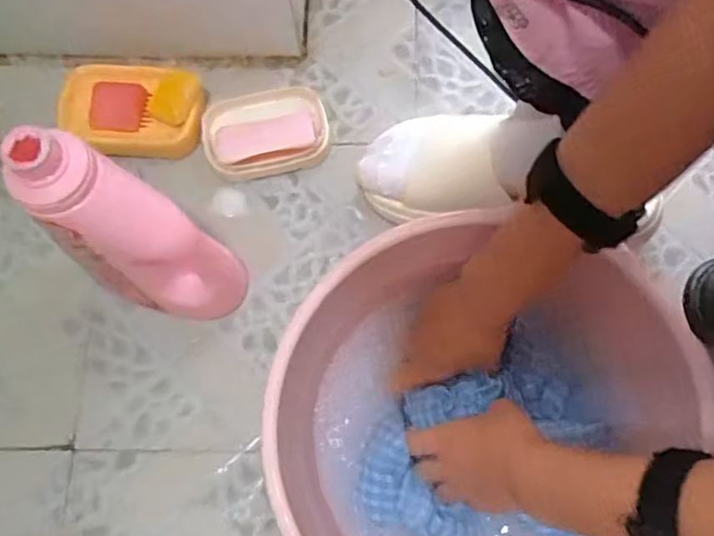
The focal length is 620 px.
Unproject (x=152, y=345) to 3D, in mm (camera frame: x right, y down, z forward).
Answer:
(-184, 71, 574)

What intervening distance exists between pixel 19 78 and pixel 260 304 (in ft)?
1.18

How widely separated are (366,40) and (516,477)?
47.9cm

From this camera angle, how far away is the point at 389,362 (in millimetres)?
513

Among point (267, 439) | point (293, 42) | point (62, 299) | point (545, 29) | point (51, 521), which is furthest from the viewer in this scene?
point (293, 42)

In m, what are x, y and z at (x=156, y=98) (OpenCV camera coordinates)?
(-0.194, -0.163, 0.630)

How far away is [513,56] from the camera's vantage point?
1.407 feet

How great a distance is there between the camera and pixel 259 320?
1.889ft

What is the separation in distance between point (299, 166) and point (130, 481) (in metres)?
0.33

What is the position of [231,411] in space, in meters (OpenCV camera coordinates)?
(-0.111, 0.128, 0.553)

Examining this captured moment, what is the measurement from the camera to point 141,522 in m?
0.53

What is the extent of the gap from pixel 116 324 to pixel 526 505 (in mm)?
396

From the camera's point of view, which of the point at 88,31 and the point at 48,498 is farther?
the point at 88,31

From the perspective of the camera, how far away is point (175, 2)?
2.011 ft

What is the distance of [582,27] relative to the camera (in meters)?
0.38

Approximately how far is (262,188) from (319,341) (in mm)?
186

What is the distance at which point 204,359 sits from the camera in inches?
22.35

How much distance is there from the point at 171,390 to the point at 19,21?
383mm

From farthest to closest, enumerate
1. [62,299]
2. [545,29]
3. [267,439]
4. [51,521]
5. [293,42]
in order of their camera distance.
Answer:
[293,42] > [62,299] > [51,521] > [267,439] > [545,29]

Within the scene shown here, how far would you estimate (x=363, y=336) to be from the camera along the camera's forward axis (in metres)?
0.51

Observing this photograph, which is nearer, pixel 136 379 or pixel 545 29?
pixel 545 29

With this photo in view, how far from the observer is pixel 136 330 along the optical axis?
57.9 cm

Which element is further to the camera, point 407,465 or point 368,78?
point 368,78
